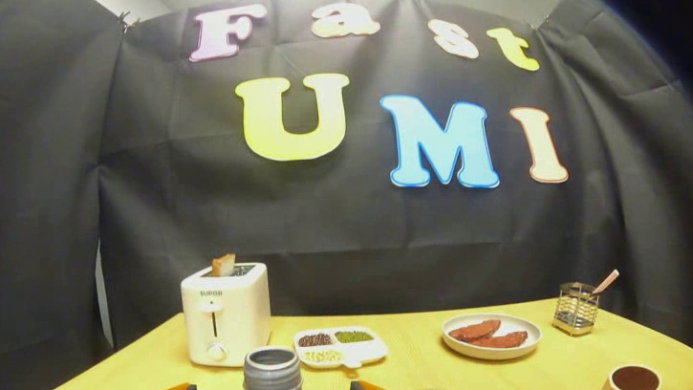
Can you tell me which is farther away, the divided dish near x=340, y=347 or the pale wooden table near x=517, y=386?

the divided dish

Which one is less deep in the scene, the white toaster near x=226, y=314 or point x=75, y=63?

the white toaster near x=226, y=314

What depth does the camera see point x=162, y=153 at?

0.80 m

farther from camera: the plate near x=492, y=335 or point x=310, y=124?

point x=310, y=124

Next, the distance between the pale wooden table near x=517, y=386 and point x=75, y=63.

1.44 m

